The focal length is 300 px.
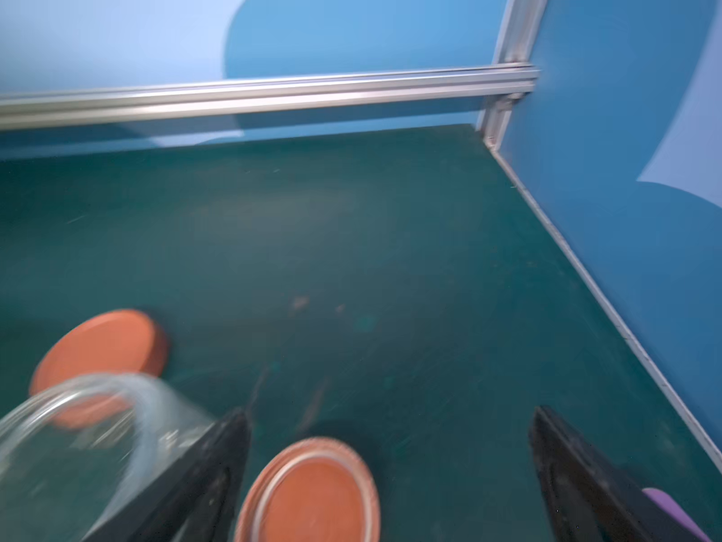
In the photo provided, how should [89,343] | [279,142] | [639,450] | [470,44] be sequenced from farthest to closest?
[279,142], [470,44], [89,343], [639,450]

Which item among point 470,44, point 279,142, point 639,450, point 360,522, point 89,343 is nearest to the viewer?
point 360,522

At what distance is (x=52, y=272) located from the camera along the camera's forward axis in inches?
13.27

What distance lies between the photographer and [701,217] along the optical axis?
0.724 feet

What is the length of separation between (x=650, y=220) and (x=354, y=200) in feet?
1.023

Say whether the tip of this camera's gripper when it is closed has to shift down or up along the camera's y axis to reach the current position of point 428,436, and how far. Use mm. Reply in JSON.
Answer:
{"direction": "down", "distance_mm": 73}

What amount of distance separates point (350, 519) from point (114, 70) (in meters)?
0.533

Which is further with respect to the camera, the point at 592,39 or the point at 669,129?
the point at 592,39

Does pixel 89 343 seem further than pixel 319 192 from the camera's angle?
No

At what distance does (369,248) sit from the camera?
34.9 cm

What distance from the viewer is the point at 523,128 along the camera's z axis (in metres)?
0.412

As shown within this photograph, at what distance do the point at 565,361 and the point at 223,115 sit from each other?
20.38 inches

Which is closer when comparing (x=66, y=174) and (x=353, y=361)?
(x=353, y=361)

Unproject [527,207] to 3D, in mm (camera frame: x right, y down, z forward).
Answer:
(226, -81, 393)

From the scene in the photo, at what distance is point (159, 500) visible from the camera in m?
0.068

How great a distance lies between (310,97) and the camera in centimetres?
40.8

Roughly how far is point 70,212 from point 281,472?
39.3cm

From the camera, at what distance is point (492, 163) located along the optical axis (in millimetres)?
451

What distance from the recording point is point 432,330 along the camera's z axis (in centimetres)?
28.7

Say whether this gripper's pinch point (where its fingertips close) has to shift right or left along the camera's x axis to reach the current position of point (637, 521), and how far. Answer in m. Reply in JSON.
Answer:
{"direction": "right", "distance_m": 0.045}

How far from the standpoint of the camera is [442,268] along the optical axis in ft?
1.086

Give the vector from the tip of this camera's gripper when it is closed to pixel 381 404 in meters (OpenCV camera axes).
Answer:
(0.010, 0.054, 0.153)

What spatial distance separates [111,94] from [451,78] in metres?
0.446

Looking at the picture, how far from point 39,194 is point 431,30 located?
547mm

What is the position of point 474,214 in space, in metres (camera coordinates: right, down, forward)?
(0.149, -0.069, 0.383)

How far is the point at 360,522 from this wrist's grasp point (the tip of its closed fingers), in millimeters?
153

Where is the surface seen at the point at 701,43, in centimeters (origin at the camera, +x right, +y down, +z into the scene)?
(25.8, -16.0, 20.3)
